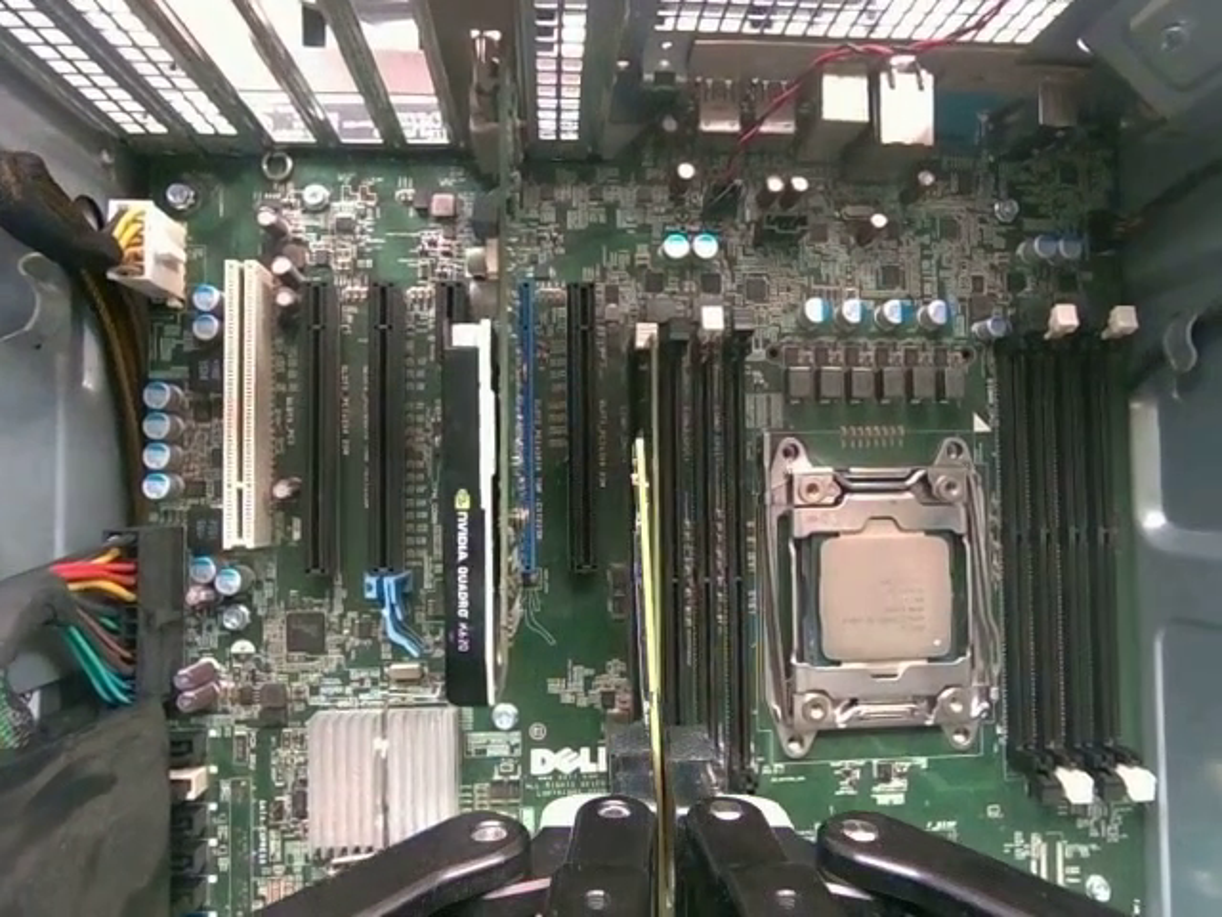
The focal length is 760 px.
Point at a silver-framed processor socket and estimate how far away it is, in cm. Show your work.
Position in the image: (875, 581)
Opposite edges: (880, 469), (880, 726)
Size in the image = 726 - 469 = 257 px
Physical size ≈ 8.3 cm
Distance = focal length * physical size / size in the image = 760 * 8.3 / 257 = 24.5 cm
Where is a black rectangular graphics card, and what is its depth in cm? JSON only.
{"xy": [468, 516], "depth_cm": 17.1}
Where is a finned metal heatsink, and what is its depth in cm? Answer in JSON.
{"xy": [375, 772], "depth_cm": 22.5}
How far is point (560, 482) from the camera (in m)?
0.241
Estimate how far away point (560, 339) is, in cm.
24.4
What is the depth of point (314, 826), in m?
0.223
